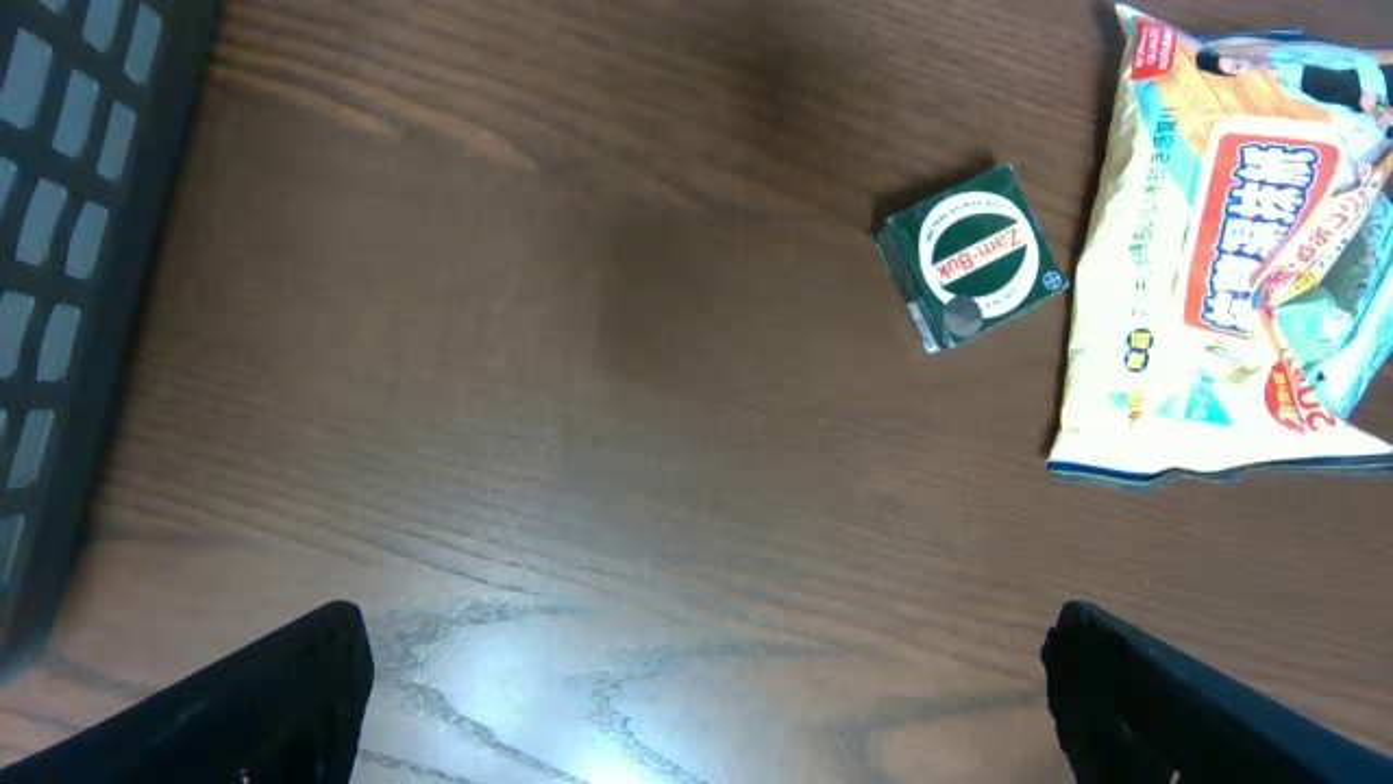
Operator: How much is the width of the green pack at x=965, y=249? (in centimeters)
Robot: 6.5 cm
